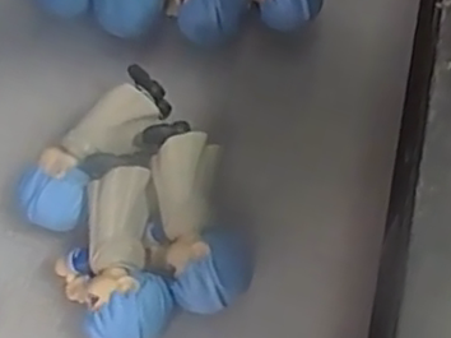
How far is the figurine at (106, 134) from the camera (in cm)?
26.8
